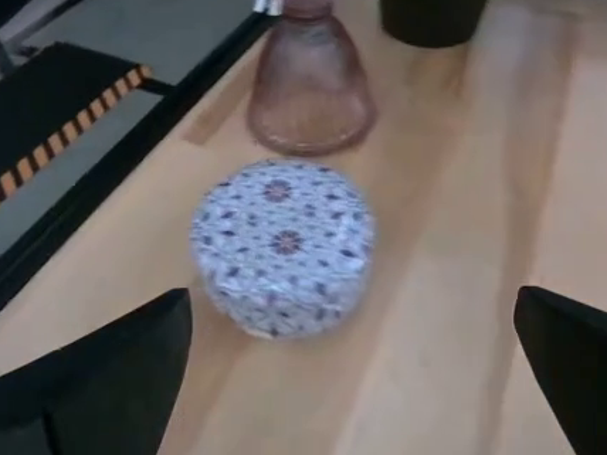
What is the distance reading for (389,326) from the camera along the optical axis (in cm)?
17.3

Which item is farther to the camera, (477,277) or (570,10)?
(570,10)

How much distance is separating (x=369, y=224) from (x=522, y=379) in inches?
3.02

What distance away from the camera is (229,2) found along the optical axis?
2.065 m

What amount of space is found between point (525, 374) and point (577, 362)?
3.32 inches

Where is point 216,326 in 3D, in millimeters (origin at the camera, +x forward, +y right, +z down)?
(178, -33, 38)

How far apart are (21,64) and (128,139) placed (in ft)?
6.405

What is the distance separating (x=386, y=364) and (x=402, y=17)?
21.2cm

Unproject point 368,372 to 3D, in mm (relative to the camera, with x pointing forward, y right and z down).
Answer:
(163, 23, 52)

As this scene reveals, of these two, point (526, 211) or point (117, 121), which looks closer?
point (526, 211)

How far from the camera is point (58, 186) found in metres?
1.418

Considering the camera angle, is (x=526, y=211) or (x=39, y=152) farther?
(x=39, y=152)

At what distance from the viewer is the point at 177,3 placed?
2077mm

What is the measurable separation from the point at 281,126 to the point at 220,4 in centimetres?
206.7

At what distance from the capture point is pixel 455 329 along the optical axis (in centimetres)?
17.1

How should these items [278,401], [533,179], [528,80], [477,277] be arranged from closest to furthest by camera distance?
[278,401], [477,277], [533,179], [528,80]

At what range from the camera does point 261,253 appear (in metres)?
0.147

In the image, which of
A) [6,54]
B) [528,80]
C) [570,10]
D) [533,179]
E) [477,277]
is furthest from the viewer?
[6,54]

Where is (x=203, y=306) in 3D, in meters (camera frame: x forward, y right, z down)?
(0.183, -0.039, 0.031)

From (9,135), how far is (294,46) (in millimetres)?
1674

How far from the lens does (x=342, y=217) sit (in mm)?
155

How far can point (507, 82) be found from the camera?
0.859 ft

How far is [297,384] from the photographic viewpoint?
0.532 feet
